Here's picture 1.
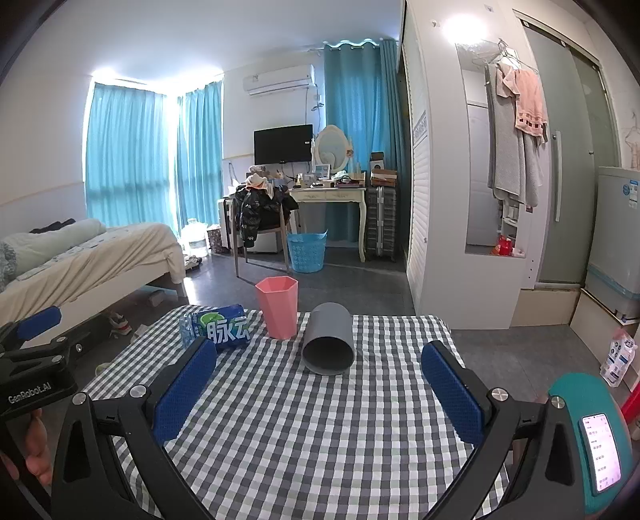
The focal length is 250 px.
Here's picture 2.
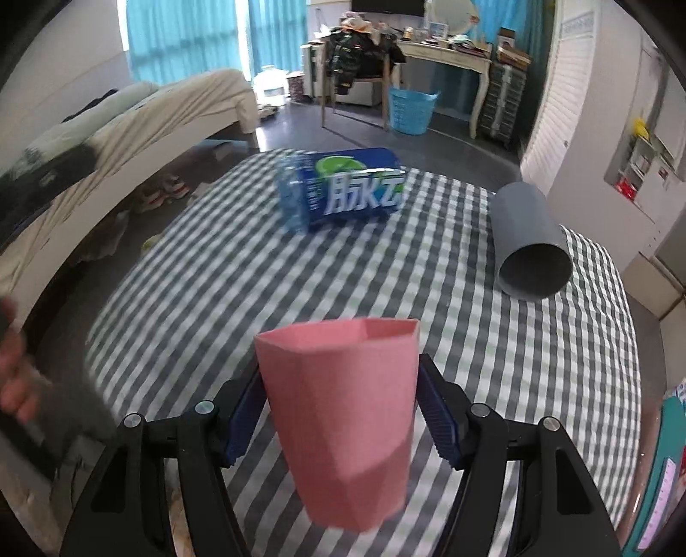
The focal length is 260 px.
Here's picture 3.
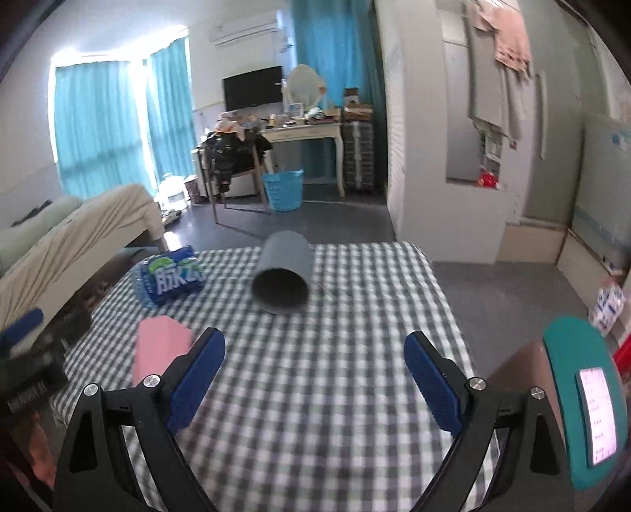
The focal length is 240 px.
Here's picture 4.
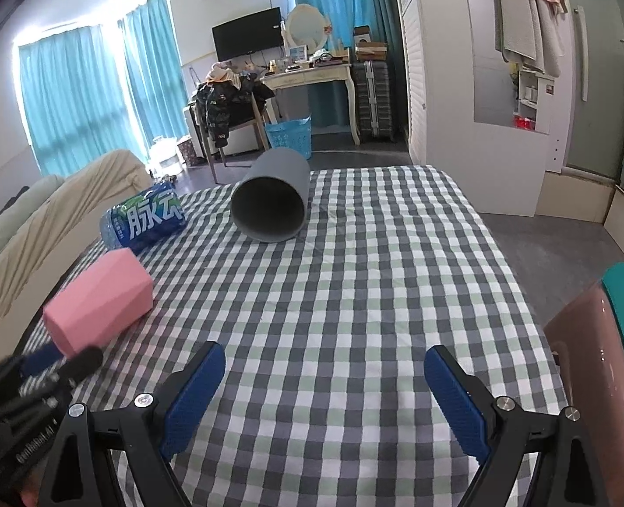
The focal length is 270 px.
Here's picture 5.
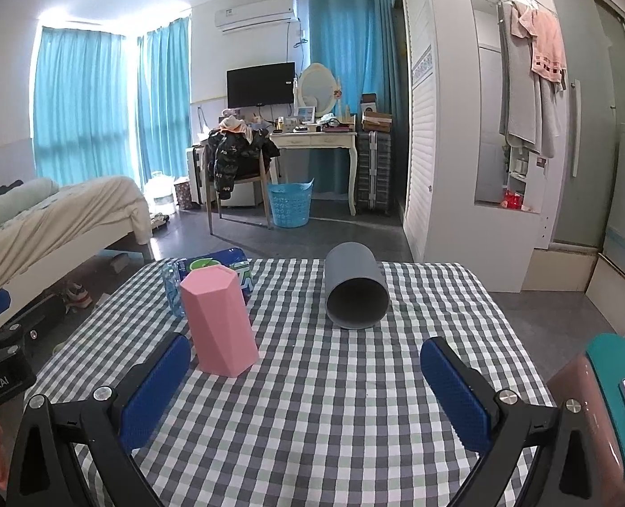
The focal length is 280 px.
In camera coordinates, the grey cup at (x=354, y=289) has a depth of 0.366 m.
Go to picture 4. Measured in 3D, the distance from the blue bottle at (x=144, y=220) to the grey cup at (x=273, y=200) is 0.163 m.
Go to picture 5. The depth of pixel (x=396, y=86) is 2.107 m.
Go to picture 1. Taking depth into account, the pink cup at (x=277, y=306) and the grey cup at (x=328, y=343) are 0.101 m apart.
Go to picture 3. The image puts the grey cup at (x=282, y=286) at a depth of 0.328 m.
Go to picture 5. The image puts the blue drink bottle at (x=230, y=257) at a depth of 0.341 m.
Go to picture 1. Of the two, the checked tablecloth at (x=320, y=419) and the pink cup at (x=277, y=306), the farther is the pink cup.
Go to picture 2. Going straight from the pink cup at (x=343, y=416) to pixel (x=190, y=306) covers 0.183 m.
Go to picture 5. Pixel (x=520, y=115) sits 0.798 m from the camera.
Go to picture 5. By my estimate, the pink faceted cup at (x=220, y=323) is 0.222 m from the camera.
